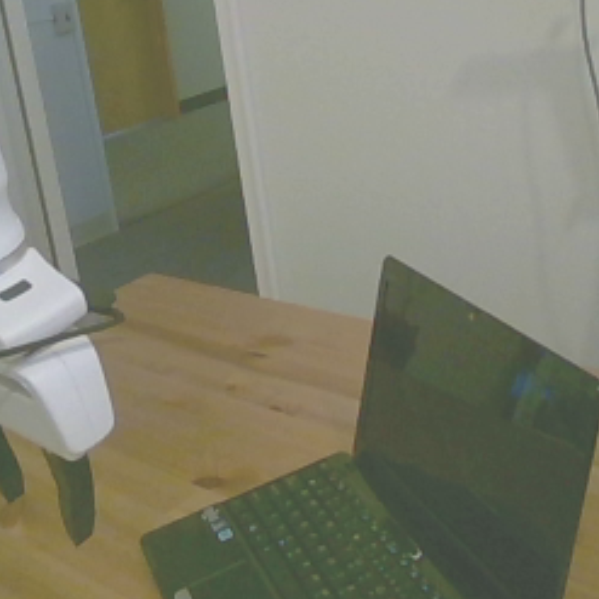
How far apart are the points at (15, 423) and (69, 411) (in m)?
0.067
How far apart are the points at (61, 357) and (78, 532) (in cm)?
16.0
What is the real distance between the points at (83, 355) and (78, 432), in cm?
4.8
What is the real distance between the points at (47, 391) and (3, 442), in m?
0.171
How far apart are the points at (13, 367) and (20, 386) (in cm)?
3.6
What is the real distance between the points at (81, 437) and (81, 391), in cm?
2.9
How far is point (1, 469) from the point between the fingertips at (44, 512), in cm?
4.8
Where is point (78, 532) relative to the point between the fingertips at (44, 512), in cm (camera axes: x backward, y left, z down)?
3.6, -3.3, 0.1
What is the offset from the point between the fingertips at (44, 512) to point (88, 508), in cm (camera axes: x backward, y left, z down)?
3.5, -4.0, -1.6
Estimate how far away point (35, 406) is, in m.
0.607
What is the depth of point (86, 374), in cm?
60.0
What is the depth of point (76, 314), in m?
0.602
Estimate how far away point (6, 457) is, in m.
0.724
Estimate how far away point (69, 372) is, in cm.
59.2
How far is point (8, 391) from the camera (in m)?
0.625
